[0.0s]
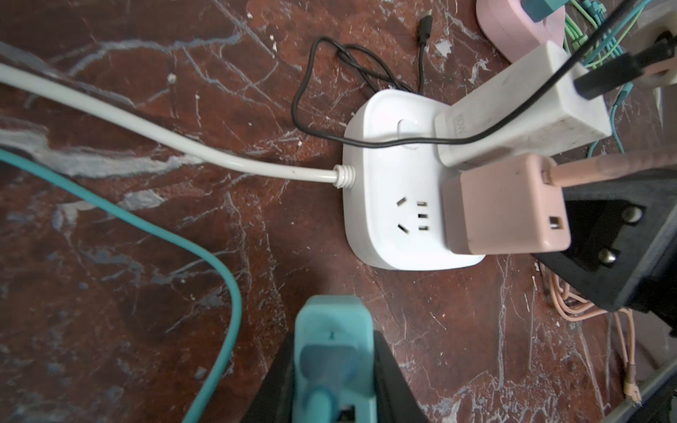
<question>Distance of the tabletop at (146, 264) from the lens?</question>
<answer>About 104 mm.</answer>
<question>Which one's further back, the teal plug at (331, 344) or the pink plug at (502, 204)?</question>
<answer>It's the pink plug.</answer>
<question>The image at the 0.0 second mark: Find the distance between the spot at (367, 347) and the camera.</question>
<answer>Estimated at 79 mm.</answer>
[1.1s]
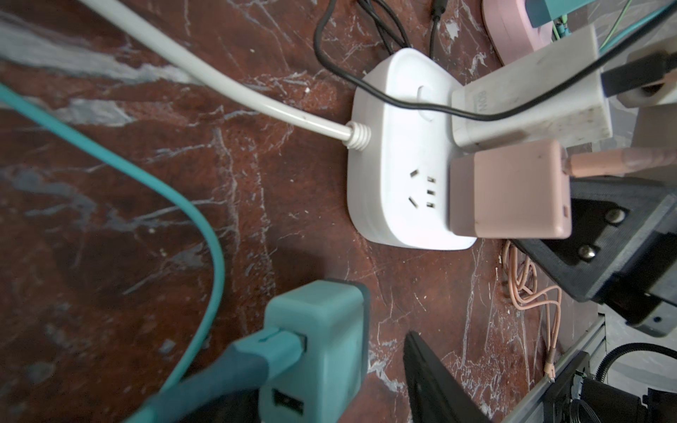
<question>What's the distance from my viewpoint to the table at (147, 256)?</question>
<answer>The depth is 82 mm.</answer>
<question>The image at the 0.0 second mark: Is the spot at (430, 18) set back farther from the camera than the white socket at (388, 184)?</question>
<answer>Yes</answer>
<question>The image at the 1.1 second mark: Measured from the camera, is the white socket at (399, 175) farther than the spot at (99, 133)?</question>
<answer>Yes</answer>
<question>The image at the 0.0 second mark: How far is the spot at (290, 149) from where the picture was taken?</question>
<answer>It's about 138 mm away.</answer>
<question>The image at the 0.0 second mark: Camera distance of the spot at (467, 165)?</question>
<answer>Depth: 139 mm.</answer>
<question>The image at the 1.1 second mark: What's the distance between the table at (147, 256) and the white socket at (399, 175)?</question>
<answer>Around 105 mm, point to point.</answer>
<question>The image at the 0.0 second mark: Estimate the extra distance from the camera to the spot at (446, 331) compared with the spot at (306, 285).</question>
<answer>by 36 mm</answer>
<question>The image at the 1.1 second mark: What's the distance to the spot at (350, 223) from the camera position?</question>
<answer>Roughly 134 mm from the viewpoint.</answer>
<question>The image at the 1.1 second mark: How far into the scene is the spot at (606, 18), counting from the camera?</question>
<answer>Close to 550 mm.</answer>
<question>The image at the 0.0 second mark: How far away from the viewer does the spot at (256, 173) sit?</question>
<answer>I'd estimate 118 mm.</answer>
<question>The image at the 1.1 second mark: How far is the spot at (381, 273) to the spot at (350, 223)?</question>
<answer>It comes to 37 mm.</answer>
